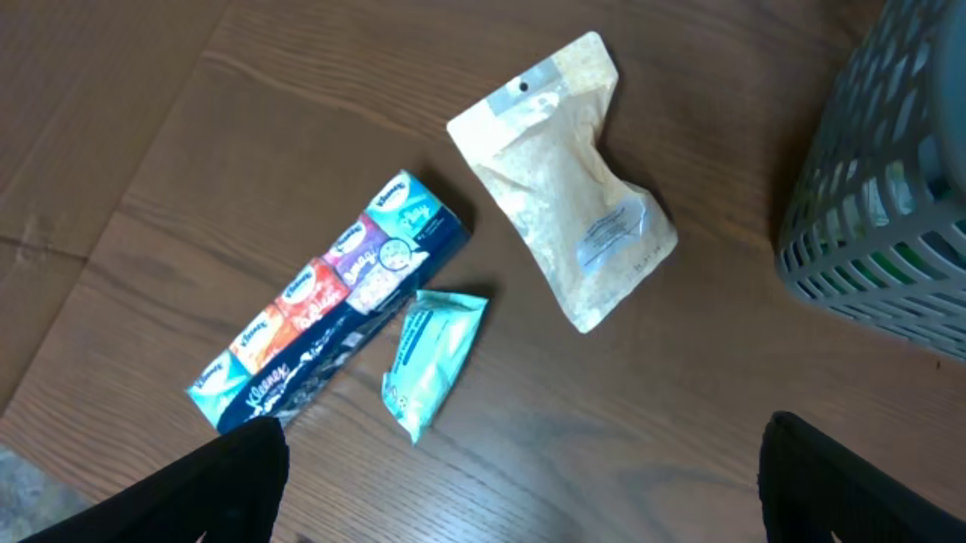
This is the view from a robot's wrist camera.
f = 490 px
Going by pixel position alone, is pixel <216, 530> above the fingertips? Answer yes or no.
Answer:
No.
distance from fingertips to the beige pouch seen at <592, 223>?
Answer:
32.1cm.
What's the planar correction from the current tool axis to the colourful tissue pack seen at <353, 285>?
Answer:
Shift 10.9cm to the left and 11.5cm down.
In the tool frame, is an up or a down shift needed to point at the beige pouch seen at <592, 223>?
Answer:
The gripper should go down.
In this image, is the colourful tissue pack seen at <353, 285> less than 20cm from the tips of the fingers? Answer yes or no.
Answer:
No
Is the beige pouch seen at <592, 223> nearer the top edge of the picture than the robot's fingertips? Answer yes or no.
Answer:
Yes.
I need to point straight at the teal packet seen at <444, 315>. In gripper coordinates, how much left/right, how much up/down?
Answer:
Move 3.4cm to the left and 13.4cm down.
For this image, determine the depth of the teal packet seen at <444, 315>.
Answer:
Depth: 39.6cm.
